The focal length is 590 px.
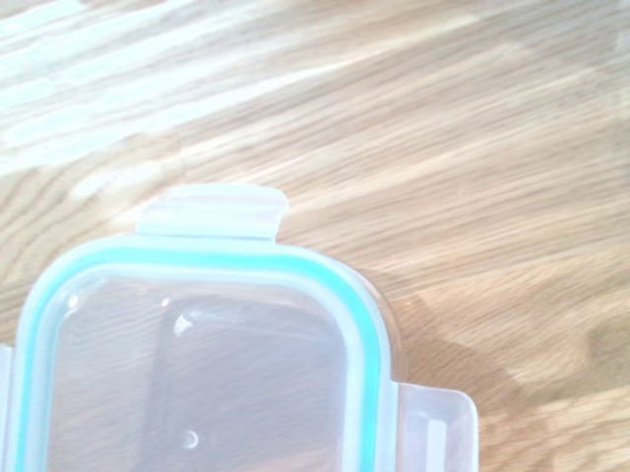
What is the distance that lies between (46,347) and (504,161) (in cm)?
21.2

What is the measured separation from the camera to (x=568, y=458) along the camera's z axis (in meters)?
0.23

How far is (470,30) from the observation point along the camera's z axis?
243mm

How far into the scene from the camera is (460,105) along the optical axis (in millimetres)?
242

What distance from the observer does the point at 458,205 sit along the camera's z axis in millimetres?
240

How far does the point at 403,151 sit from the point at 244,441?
13.8cm

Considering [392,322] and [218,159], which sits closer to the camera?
[392,322]

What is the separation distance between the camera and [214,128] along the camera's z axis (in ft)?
0.86

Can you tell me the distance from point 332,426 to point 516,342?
3.18 inches

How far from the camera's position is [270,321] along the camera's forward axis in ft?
0.81

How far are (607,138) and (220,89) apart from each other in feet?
0.53

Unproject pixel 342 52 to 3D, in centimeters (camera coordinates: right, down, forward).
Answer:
(0.8, -8.0, 25.4)

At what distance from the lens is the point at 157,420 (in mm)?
256

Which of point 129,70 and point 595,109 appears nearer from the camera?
point 595,109

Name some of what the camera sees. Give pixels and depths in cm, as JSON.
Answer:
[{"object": "lid", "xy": [197, 365], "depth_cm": 25.4}]

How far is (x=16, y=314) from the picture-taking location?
277 mm

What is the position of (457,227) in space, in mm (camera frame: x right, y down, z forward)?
(54, -5, 240)
